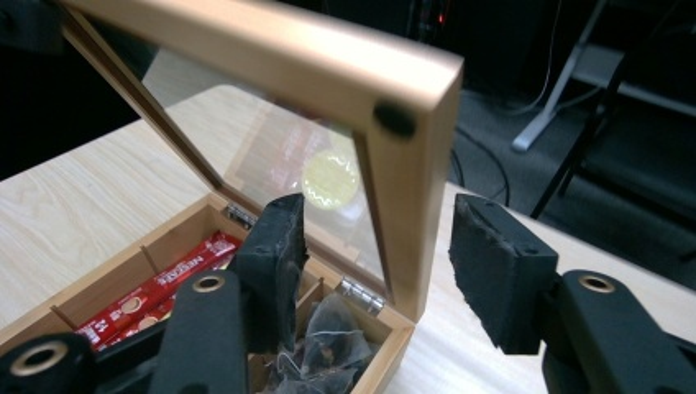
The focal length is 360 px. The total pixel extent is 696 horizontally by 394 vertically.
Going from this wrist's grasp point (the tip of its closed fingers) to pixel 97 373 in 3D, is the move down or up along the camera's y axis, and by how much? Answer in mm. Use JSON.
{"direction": "down", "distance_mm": 22}

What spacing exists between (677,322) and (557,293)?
1.383ft

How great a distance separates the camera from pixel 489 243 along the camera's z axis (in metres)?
0.076

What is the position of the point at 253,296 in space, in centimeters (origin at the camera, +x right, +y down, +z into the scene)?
(-1.8, 1.9, 6.9)

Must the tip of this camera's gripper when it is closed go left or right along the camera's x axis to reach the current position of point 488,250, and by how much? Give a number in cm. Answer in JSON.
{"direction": "right", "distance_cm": 2.1}

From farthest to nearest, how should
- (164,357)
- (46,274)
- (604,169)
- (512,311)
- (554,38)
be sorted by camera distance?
(554,38) → (604,169) → (46,274) → (512,311) → (164,357)

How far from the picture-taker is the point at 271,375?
0.864ft

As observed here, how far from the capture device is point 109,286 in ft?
0.938

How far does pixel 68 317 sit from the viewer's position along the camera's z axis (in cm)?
26.8

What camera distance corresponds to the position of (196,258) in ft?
1.035

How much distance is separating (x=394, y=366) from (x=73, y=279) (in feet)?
1.073

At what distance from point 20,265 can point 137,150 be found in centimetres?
20.2

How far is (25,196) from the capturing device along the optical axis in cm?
43.6

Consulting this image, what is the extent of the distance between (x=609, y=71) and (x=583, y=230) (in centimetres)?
76.9

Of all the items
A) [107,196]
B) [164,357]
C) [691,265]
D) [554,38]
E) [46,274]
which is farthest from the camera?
[554,38]

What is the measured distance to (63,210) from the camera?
42.1 cm

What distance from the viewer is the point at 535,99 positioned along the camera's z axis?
1.872 m

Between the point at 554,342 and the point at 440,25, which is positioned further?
the point at 440,25

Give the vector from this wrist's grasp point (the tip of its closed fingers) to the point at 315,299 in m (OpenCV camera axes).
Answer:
(-0.034, 0.075, 0.171)

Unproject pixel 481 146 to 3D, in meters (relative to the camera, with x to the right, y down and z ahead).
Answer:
(0.614, -0.227, 1.628)

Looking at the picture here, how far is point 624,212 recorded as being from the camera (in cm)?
136.5

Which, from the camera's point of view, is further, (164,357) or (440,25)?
(440,25)

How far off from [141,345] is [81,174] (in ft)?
1.696

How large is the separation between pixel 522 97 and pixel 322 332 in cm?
202.0

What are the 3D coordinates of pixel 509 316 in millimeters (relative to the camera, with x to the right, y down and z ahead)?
(33, 24, 72)

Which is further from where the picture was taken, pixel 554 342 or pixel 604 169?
pixel 604 169

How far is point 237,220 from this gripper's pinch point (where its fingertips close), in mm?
242
